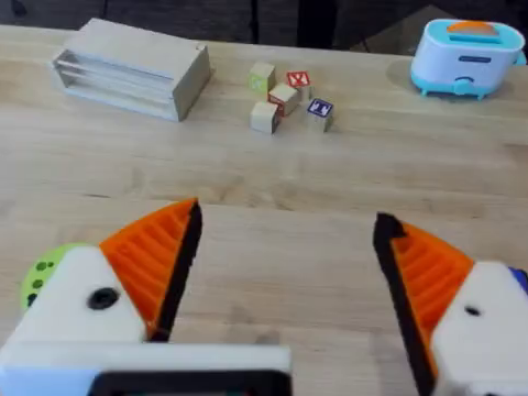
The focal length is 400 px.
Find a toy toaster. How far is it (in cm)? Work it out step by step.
Location: (469, 50)
Edges: (466, 94), (471, 21)
Span in the image = √((471 - 466)² + (94 - 21)²) = 73 px
True span ≈ 9.7 cm
Distance = focal length × true span / span in the image = 400 × 9.7 / 73 = 53.2 cm
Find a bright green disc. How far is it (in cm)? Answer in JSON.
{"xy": [41, 271], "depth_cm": 41.7}
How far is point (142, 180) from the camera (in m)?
0.499
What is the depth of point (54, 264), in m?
0.416
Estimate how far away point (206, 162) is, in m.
0.520
